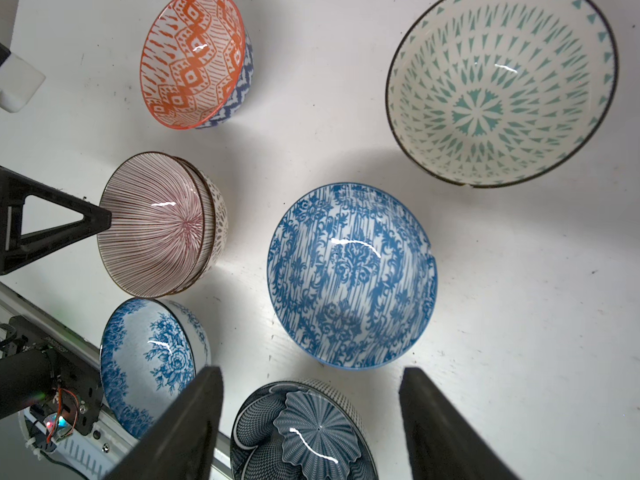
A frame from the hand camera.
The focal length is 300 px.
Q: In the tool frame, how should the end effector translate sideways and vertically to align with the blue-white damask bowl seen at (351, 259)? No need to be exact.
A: 4 cm to the right; 5 cm down
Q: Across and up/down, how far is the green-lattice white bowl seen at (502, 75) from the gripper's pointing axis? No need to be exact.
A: 14 cm to the right; 8 cm up
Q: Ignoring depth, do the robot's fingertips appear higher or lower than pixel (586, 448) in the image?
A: higher
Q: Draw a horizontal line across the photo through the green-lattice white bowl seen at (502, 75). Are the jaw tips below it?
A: yes
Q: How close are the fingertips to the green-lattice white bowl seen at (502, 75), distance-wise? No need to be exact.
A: 24 cm
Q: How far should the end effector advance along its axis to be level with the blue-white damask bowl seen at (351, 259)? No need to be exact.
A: 14 cm
